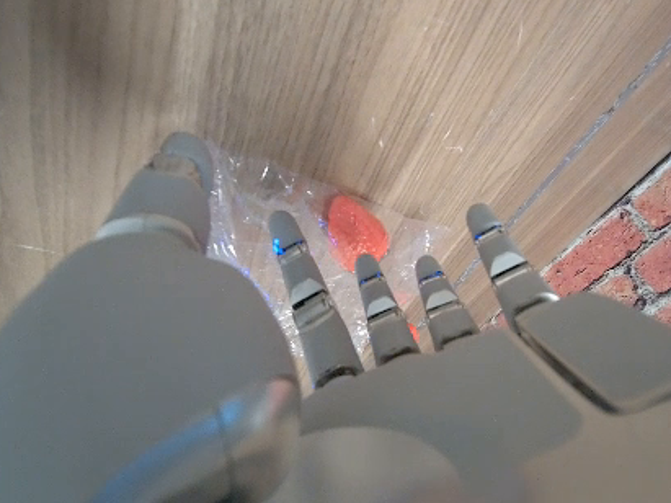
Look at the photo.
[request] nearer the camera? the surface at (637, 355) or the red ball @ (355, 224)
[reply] surface at (637, 355)
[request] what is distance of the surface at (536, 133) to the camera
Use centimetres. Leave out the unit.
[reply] 29.3
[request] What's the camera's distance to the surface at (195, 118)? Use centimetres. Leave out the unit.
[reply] 16.2
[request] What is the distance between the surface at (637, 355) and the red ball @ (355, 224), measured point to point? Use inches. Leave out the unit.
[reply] 7.0
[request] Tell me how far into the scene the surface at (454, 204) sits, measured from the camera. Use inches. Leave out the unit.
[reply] 12.4
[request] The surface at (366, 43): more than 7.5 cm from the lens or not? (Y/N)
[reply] Y
